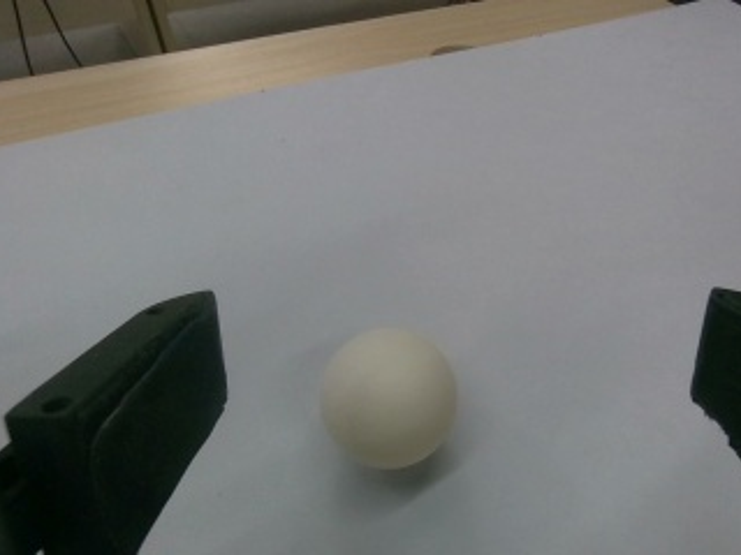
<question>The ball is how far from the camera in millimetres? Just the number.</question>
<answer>133</answer>
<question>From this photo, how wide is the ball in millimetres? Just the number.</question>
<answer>37</answer>
